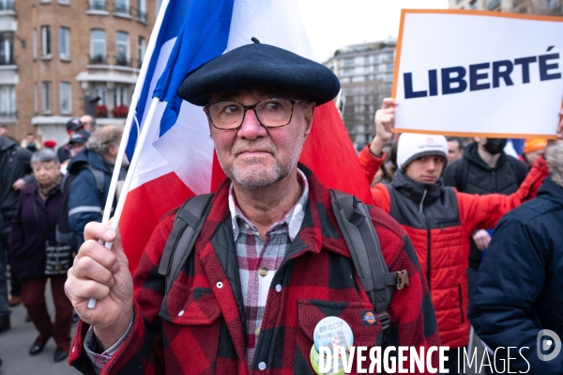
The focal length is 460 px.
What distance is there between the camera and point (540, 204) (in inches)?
88.4

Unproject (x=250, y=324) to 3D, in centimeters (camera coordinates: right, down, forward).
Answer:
(-11, 49, 166)

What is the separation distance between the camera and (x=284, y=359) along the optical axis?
1576mm

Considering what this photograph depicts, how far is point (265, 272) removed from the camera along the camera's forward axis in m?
1.71

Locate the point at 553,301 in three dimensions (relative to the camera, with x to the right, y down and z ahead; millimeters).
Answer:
(1260, 527, 2152)

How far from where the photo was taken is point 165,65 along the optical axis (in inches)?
79.7

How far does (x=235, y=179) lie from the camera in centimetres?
173

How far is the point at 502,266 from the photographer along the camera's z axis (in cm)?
220

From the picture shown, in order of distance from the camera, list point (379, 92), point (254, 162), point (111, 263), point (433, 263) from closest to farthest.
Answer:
1. point (111, 263)
2. point (254, 162)
3. point (433, 263)
4. point (379, 92)

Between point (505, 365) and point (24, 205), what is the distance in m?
4.78

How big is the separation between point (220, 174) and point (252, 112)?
0.77m

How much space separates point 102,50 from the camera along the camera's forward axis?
3069 centimetres

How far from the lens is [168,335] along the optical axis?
1646mm

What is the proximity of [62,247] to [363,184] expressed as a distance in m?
3.62

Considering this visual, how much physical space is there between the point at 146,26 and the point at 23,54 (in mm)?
8237

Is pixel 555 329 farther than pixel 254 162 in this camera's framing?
Yes

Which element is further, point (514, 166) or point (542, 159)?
point (514, 166)

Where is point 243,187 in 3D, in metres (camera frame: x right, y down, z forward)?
(-0.15, 0.00, 1.78)

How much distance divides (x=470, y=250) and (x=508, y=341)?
7.02 ft

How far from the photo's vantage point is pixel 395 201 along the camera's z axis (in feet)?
10.00

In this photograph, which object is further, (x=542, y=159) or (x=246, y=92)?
(x=542, y=159)

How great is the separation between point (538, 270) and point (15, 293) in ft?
21.8

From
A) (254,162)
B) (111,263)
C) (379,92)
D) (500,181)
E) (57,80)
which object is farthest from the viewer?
(379,92)
